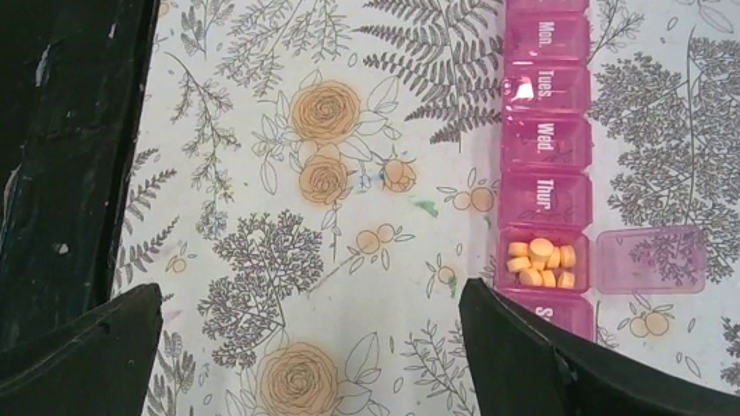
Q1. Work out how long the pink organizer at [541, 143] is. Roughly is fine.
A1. roughly 39 mm

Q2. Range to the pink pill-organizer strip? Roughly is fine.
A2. roughly 261 mm

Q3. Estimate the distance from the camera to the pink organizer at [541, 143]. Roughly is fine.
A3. roughly 253 mm

